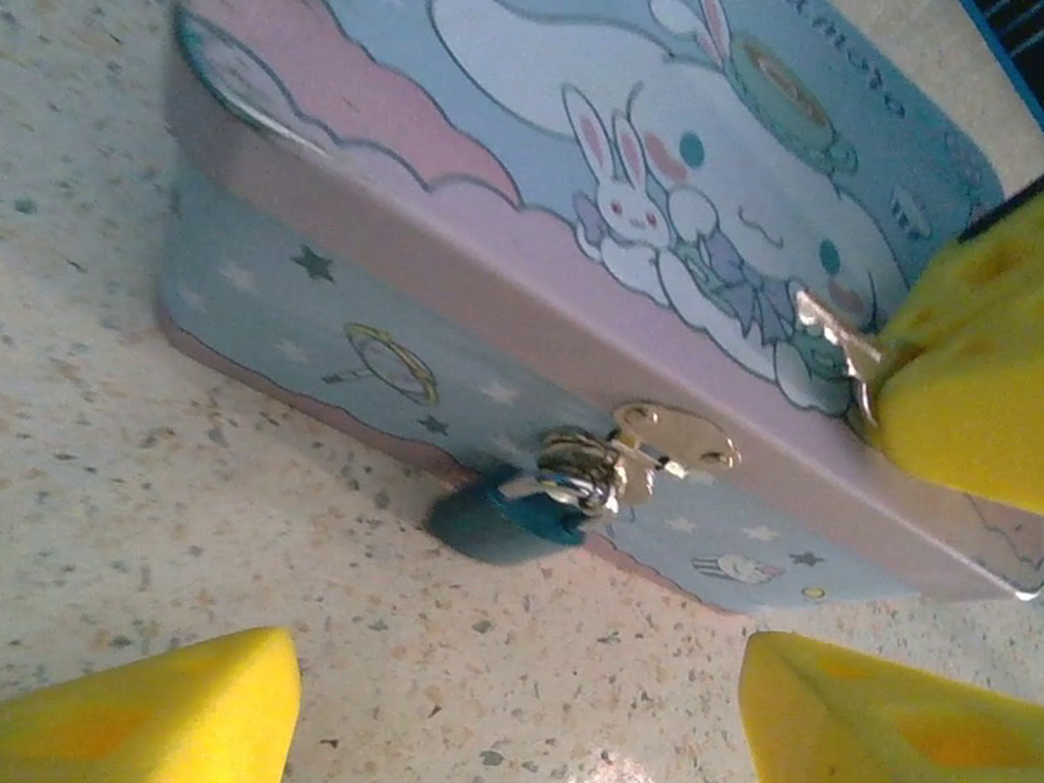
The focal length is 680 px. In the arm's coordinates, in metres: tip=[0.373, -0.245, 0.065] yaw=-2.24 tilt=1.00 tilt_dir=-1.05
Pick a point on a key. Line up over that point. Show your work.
Key: pixel (832, 333)
Spot straight below the gripper: (386, 682)
Gap right in the picture ~ 0.043 m
Gap up in the picture ~ 0.052 m
Picture right, in the arm's axes = (cos(yaw), sin(yaw)) = (cos(-2.24), sin(-2.24)) = (-0.620, -0.784)
Picture up, in the arm's axes = (-sin(yaw), cos(yaw)) = (0.784, -0.620)
Move = gap right * picture right + gap up * picture up = 0.043 * (-0.620, -0.784) + 0.052 * (0.784, -0.620) = (0.014, -0.066) m
New position = tip + move = (0.373, -0.245) + (0.014, -0.066) = (0.387, -0.311) m
Length of the move = sqrt(0.014**2 + (-0.066)**2) = 0.067 m
Lined up before moving (within 0.02 m)? 0.067 >= 0.02, so no
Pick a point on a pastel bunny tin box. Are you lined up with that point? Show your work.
Pastel bunny tin box: pixel (476, 210)
Spot straight below the gripper: (386, 682)
Gap right in the picture ~ -0.021 m, after correcting for the viewing angle (in raw pixels, the point is right of the landing spot)
Gap up in the picture ~ 0.052 m
Picture right, in the arm's axes = (cos(yaw), sin(yaw)) = (cos(-2.24), sin(-2.24)) = (-0.620, -0.784)
Picture up, in the arm's axes = (-sin(yaw), cos(yaw)) = (0.784, -0.620)
Move = gap right * picture right + gap up * picture up = -0.021 * (-0.620, -0.784) + 0.052 * (0.784, -0.620) = (0.054, -0.016) m
New position = tip + move = (0.373, -0.245) + (0.054, -0.016) = (0.427, -0.261) m
Length of the move = sqrt(0.054**2 + (-0.016)**2) = 0.056 m
Lined up (within 0.02 m)? 0.056 >= 0.02, so no
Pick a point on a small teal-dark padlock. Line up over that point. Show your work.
Small teal-dark padlock: pixel (495, 517)
Spot straight below the gripper: (386, 682)
Gap right in the picture ~ 0.012 m
Gap up in the picture ~ 0.030 m
Picture right, in the arm's axes = (cos(yaw), sin(yaw)) = (cos(-2.24), sin(-2.24)) = (-0.620, -0.784)
Picture up, in the arm's axes = (-sin(yaw), cos(yaw)) = (0.784, -0.620)
Move = gap right * picture right + gap up * picture up = 0.012 * (-0.620, -0.784) + 0.030 * (0.784, -0.620) = (0.016, -0.028) m
New position = tip + move = (0.373, -0.245) + (0.016, -0.028) = (0.389, -0.273) m
Length of the move = sqrt(0.016**2 + (-0.028)**2) = 0.032 m
Lined up before moving (within 0.02 m)? 0.032 >= 0.02, so no
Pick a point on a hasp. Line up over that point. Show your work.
Hasp: pixel (670, 438)
Spot straight below the gripper: (386, 682)
Gap right in the picture ~ 0.020 m
Gap up in the picture ~ 0.034 m
Picture right, in the arm's axes = (cos(yaw), sin(yaw)) = (cos(-2.24), sin(-2.24)) = (-0.620, -0.784)
Picture up, in the arm's axes = (-sin(yaw), cos(yaw)) = (0.784, -0.620)
Move = gap right * picture right + gap up * picture up = 0.020 * (-0.620, -0.784) + 0.034 * (0.784, -0.620) = (0.014, -0.037) m
New position = tip + move = (0.373, -0.245) + (0.014, -0.037) = (0.387, -0.282) m
Length of the move = sqrt(0.014**2 + (-0.037)**2) = 0.040 m
Lined up before moving (within 0.02 m)? 0.040 >= 0.02, so no
